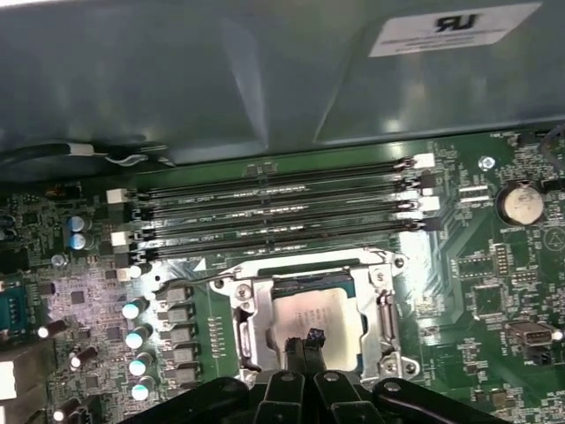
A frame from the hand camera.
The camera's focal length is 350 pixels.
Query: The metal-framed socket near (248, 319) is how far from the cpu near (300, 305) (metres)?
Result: 0.027 m
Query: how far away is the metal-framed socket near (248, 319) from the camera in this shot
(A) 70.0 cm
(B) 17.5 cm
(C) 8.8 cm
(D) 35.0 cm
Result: (B) 17.5 cm
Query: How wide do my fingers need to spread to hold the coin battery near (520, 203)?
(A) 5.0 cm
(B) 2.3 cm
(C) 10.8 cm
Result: (B) 2.3 cm
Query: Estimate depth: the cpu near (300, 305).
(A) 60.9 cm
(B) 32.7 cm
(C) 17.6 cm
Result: (C) 17.6 cm
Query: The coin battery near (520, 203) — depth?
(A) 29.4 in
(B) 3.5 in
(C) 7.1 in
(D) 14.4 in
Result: (C) 7.1 in
